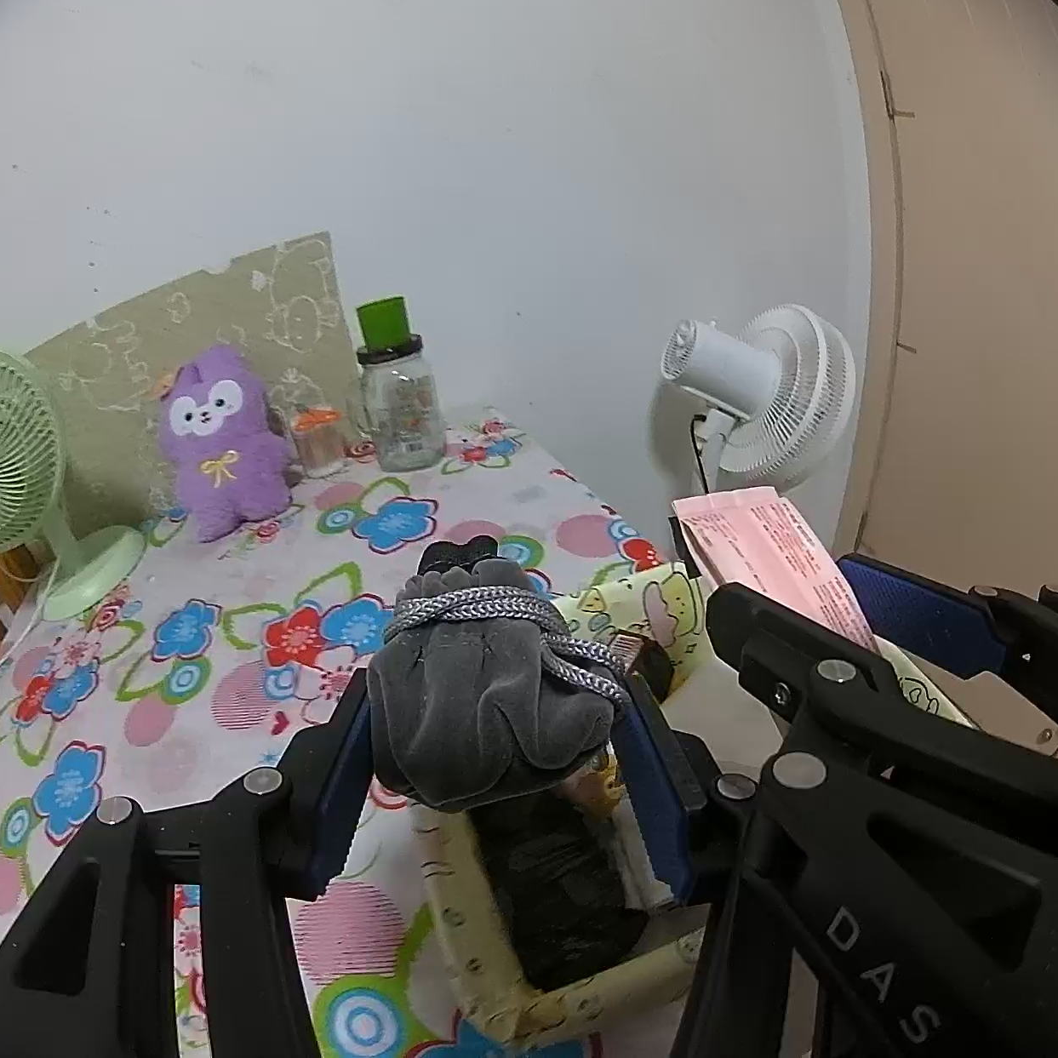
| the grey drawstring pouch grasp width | 5 centimetres |
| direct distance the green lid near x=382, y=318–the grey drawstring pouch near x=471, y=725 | 49 centimetres |
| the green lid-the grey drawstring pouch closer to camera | the grey drawstring pouch |
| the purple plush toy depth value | 51 centimetres |
